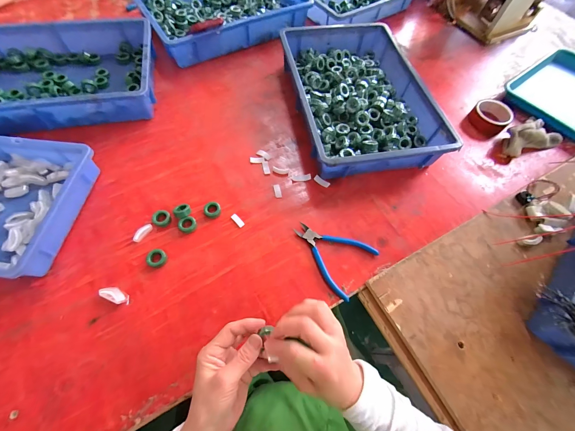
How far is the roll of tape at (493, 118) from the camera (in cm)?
62.4
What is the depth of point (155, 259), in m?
0.427
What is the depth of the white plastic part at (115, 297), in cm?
40.4
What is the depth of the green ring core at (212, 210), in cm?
48.0
